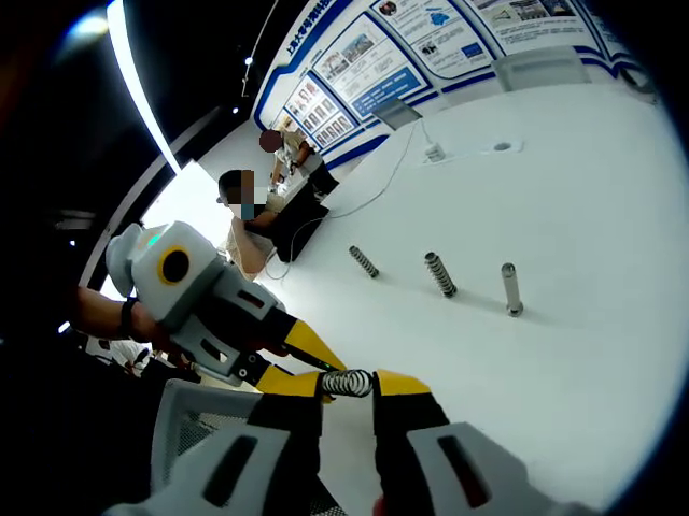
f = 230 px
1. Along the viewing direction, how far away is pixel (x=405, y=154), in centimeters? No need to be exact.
That's 64 centimeters.
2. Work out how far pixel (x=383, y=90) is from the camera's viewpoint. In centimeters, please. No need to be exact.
Maybe 189 centimeters.
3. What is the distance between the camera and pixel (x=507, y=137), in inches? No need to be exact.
13 inches, roughly.
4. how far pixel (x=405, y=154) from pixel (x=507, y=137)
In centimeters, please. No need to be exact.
They're about 36 centimeters apart.
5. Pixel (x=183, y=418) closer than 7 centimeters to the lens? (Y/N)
N
